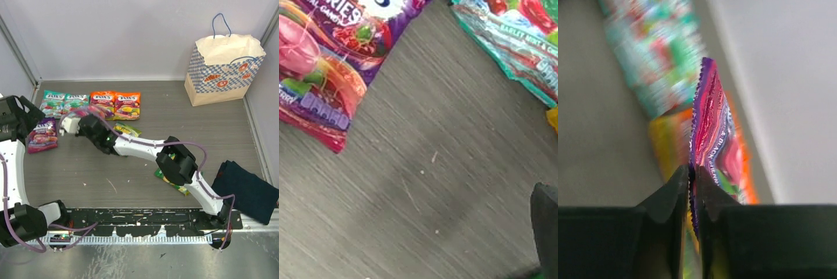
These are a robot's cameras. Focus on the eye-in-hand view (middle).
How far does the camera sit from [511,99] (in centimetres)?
43.2

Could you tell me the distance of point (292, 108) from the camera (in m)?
0.334

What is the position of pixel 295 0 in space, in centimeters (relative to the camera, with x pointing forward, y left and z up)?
(32.6, 8.8, 10.0)

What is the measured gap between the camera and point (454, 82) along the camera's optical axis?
40.9cm

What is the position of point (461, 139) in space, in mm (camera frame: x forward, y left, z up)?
(414, -39, 0)

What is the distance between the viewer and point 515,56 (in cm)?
40.9

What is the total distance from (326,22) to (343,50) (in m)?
0.027

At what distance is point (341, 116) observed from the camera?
35.2cm

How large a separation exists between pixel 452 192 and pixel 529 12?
0.174 metres

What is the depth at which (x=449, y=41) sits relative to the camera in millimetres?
405

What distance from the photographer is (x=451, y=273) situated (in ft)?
1.366

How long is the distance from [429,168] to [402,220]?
50 mm

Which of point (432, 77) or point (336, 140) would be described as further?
point (432, 77)

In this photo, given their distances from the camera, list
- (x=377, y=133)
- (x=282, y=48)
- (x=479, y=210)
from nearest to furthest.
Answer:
1. (x=282, y=48)
2. (x=377, y=133)
3. (x=479, y=210)

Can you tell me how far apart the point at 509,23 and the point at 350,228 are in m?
0.221

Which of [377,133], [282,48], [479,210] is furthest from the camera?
[479,210]

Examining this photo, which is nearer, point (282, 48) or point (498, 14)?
point (282, 48)

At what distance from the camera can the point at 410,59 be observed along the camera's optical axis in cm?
39.2

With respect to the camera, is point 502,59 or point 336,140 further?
point 502,59

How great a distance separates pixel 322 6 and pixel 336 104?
73mm

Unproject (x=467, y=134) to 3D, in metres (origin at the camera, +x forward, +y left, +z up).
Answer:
(0.416, -0.044, 0.004)

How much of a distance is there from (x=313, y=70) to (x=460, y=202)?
0.175m

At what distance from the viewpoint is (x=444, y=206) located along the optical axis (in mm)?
411
